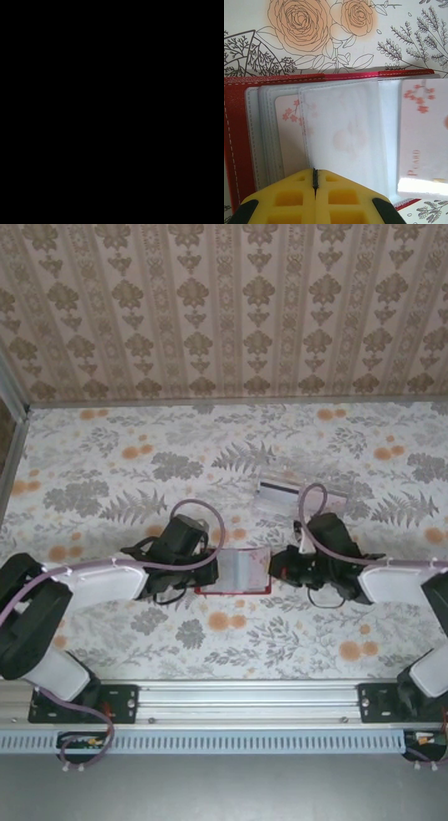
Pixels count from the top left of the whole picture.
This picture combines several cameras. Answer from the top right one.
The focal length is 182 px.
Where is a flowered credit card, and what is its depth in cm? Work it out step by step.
Position in the image: (429, 135)
Edges: (428, 79), (428, 198)
Apparent size = 198 - 79 = 119 px
Actual size ~ 7.9 cm
Depth = focal length * actual size / apparent size = 182 * 7.9 / 119 = 12.1 cm
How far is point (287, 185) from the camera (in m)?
0.074
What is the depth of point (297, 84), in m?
0.093
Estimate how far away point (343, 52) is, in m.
0.117
